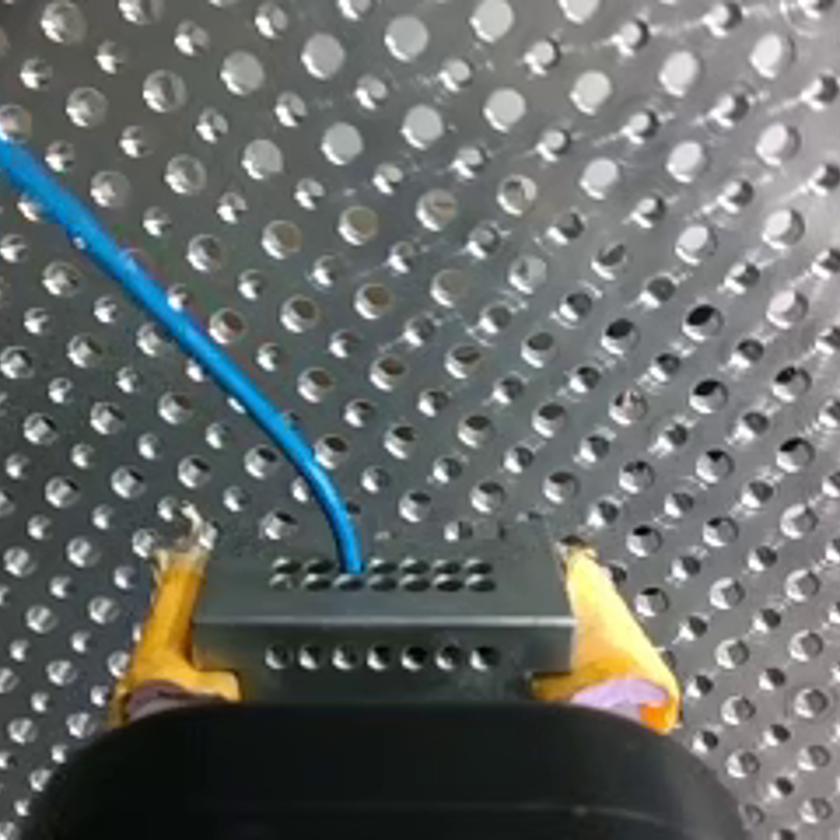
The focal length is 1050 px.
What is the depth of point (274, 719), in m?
0.083
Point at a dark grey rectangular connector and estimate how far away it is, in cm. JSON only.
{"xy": [435, 628], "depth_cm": 11.3}
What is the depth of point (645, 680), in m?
0.113
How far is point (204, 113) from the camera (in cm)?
25.8
